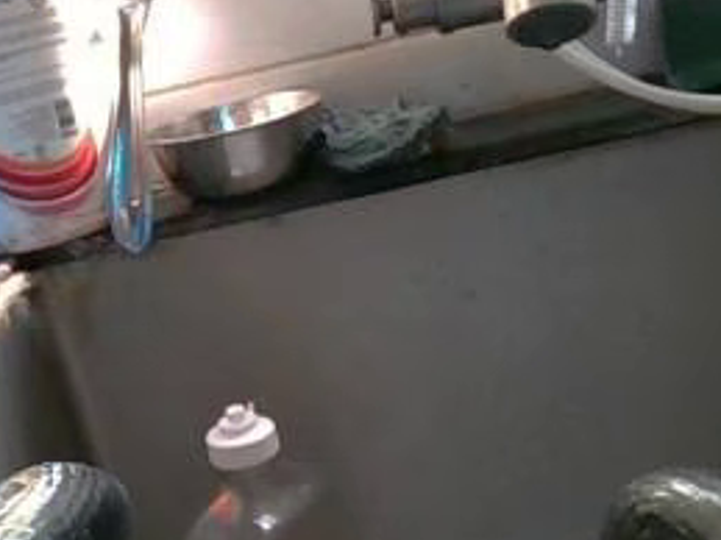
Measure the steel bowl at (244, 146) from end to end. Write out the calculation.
Actual span ≈ 7.2 cm
Endpoints: (162, 167), (316, 129)
Apparent span = √((316 − 162)² + (167 − 129)²) = 159 px
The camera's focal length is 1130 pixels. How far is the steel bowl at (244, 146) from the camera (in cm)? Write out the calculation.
Depth = focal length × actual span / apparent span = 1130 × 7.2 / 159 = 51.2 cm
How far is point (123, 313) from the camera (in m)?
0.53
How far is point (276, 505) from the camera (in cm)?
46.3
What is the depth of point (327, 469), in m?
0.57
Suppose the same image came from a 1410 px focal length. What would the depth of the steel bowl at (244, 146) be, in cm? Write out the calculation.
Depth = focal length × actual span / apparent span = 1410 × 7.2 / 159 = 63.8 cm
